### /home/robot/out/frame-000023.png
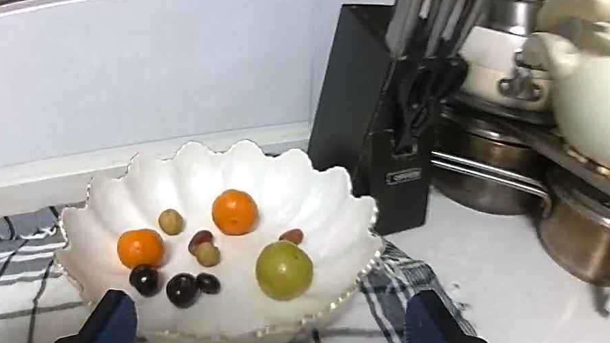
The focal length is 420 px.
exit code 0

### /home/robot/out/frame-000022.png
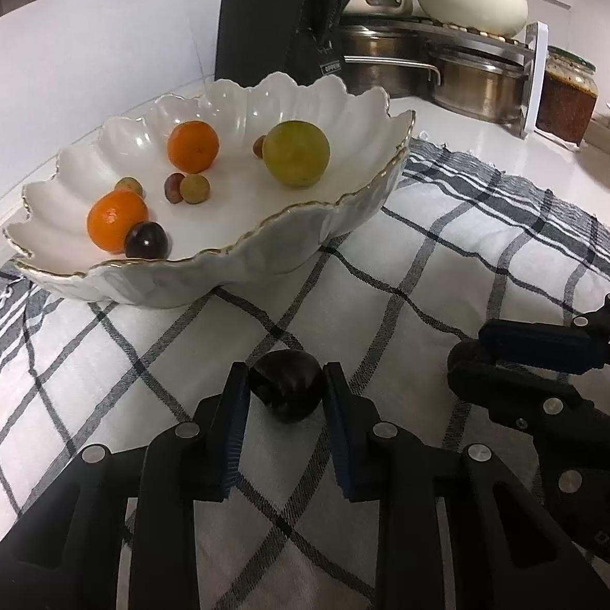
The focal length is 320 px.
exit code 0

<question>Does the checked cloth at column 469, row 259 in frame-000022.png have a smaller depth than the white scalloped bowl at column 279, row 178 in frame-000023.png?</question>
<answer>Yes</answer>
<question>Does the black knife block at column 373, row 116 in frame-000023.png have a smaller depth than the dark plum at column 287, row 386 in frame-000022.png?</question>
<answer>No</answer>
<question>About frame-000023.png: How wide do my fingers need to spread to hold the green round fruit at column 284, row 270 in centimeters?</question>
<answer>4.8 cm</answer>
